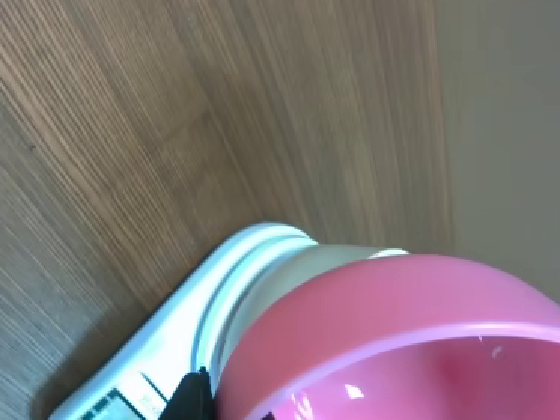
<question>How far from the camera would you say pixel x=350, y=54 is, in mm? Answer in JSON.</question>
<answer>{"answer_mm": 393}</answer>
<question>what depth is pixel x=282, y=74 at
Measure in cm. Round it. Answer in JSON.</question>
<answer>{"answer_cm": 34}</answer>
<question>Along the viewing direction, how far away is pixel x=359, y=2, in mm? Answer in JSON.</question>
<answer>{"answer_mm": 386}</answer>
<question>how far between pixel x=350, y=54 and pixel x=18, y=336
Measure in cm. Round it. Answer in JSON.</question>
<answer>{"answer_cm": 31}</answer>
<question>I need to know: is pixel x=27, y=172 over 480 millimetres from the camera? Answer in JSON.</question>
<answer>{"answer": false}</answer>
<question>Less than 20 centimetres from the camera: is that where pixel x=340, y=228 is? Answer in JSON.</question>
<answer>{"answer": false}</answer>
